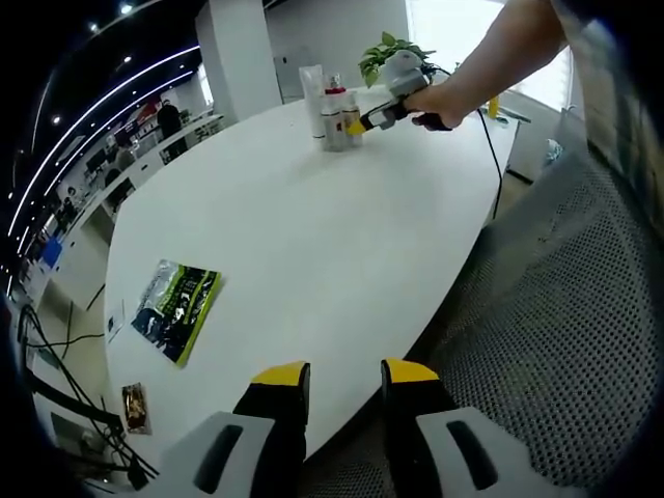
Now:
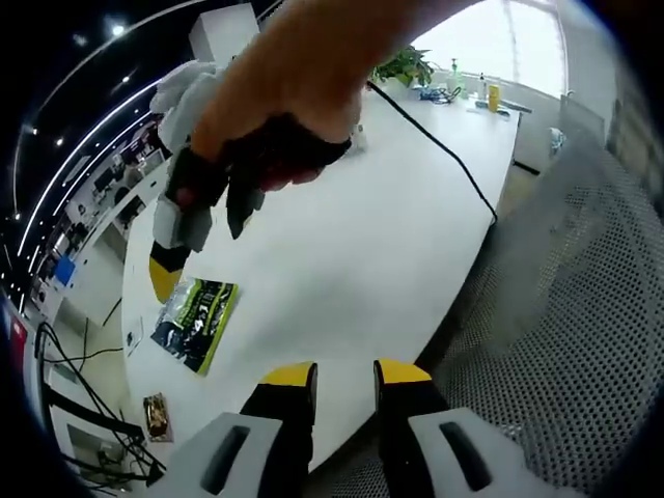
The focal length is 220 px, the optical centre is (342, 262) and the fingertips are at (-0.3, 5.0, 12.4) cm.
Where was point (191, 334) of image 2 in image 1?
[171, 322]
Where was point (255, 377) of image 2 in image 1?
[243, 374]
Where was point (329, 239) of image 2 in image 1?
[316, 232]
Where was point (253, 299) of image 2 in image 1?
[236, 287]
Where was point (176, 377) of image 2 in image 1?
[155, 366]
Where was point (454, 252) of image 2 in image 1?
[447, 251]
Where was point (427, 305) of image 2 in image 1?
[416, 300]
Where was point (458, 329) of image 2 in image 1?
[446, 323]
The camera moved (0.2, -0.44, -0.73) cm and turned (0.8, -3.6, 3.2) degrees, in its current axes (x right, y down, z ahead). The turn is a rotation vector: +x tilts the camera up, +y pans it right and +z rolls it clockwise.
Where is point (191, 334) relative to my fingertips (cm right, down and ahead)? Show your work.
Same point in image 1: (171, 322)
Lens distortion: too large to triangulate
Depth ≈ 20.9 cm
Right of the camera ≈ -18.3 cm
Down from the camera ≈ 8.8 cm
From the fingertips = (right, down, depth) − fingertips = (-18.3, 8.8, 20.9) − (-0.3, 5.0, 12.4) = (-18.0, 3.8, 8.5) cm
Between the fingers? no
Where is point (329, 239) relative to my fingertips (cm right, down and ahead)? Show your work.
Same point in image 1: (316, 232)
Lens distortion: small
Corrected for the turn = (316, 232) rotated by (-0.8, 3.6, -3.2) degrees = (328, 236)
Disparity in y = 236 − 239 = -3 px, too small to triangulate
Depth ≈ 26.3 cm
Right of the camera = (x − centre x) × depth ÷ focal length = (329 − 342) × 26.3 ÷ 220 = -1.6 cm
Down from the camera = (y − centre y) × depth ÷ focal length = (239 − 262) × 26.3 ÷ 220 = -2.7 cm
From the fingertips = (right, down, depth) − fingertips = (-1.6, -2.7, 26.3) − (-0.3, 5.0, 12.4) = (-1.3, -7.7, 13.9) cm
Between the fingers? no
